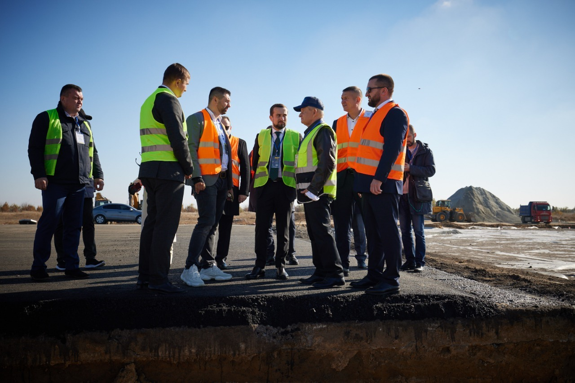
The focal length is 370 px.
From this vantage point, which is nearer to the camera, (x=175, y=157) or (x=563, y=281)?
(x=175, y=157)

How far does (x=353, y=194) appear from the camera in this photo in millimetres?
4875

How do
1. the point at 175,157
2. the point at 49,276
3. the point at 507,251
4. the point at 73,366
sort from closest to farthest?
1. the point at 73,366
2. the point at 175,157
3. the point at 49,276
4. the point at 507,251

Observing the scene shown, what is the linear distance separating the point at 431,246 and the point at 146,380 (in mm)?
9362

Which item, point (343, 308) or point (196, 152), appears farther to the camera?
point (196, 152)

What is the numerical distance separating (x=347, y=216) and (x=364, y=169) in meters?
1.13

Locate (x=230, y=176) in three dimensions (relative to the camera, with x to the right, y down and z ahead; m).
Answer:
(-0.66, -0.18, 4.27)

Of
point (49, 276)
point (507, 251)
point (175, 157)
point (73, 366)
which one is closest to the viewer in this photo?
point (73, 366)

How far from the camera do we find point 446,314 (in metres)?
3.22

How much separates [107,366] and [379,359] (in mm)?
2151

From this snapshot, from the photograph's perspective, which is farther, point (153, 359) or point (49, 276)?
point (49, 276)

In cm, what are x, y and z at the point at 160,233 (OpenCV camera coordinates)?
(-115, 38, 337)

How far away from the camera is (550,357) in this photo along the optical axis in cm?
314

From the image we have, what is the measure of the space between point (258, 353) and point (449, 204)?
3647 cm

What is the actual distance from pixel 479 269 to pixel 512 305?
221 centimetres

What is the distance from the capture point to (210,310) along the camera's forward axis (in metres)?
3.00

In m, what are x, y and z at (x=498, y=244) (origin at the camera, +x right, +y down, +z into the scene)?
(6.32, 1.57, 11.13)

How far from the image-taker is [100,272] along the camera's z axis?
4.59 metres

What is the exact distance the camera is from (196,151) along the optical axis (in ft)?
13.0

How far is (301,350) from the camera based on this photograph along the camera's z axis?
9.95 ft

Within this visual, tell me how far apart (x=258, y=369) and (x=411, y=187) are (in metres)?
3.65

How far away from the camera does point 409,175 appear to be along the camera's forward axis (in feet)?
18.7

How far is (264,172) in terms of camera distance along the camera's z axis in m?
4.48
